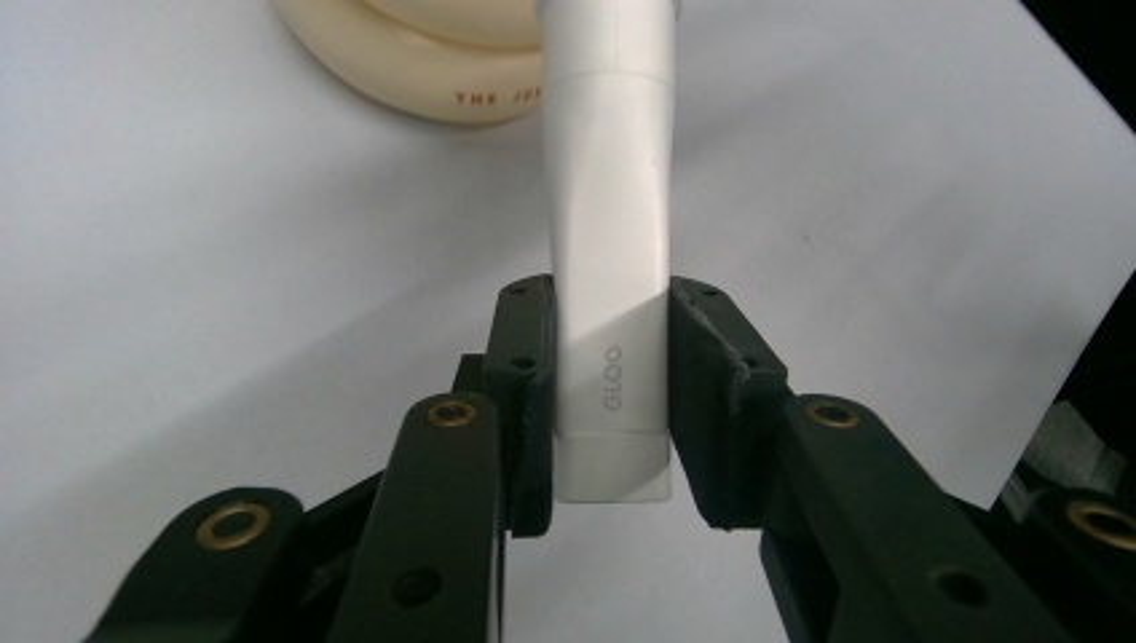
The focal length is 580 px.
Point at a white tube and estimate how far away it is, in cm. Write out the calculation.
Location: (609, 36)
Opposite edges: (553, 250), (668, 250)
Span in pixels = 668 − 553 = 115 px
Physical span ≈ 1.8 cm
Depth = focal length × physical span ÷ span in pixels = 580 × 1.8 ÷ 115 = 9.1 cm
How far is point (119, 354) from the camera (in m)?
0.131
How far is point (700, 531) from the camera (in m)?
0.171
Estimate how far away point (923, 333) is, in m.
0.236
